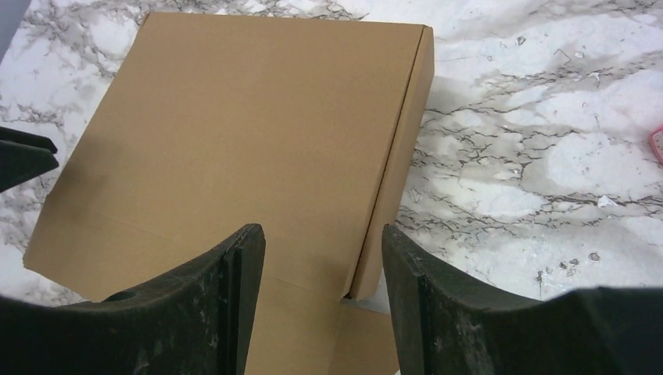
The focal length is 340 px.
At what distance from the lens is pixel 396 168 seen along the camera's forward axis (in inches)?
8.39

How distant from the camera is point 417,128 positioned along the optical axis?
0.248 meters

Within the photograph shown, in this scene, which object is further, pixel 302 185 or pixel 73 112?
pixel 73 112

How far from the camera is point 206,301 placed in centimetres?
8.2

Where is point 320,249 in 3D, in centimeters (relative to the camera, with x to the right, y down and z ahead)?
(-0.7, 3.5, 19.6)

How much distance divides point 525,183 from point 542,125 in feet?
0.149

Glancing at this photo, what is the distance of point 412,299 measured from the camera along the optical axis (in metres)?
0.088

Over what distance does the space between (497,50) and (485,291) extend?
249 millimetres

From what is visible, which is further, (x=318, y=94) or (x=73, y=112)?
(x=73, y=112)

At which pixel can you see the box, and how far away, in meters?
[250,133], 0.232 meters

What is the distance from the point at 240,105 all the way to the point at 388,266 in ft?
0.555

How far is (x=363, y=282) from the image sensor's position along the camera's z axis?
0.194 metres

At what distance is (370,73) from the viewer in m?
0.218

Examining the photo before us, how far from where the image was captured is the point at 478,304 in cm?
6.4

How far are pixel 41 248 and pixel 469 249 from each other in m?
0.324

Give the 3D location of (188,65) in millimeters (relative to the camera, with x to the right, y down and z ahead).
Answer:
(-115, -99, 267)

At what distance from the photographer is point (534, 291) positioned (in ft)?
0.734

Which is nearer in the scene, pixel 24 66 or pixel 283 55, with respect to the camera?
pixel 283 55
